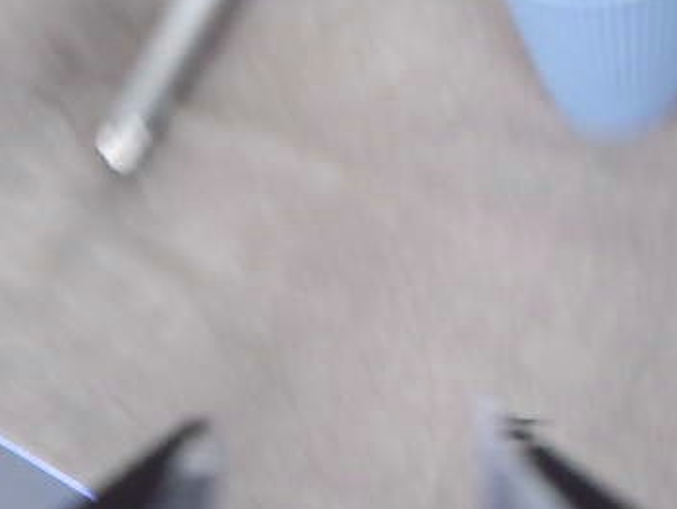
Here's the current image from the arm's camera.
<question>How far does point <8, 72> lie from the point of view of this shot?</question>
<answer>494 millimeters</answer>
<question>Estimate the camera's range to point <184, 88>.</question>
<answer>447 millimeters</answer>
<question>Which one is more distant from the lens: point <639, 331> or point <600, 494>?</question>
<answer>Point <639, 331></answer>
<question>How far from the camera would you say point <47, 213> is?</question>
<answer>448 millimeters</answer>
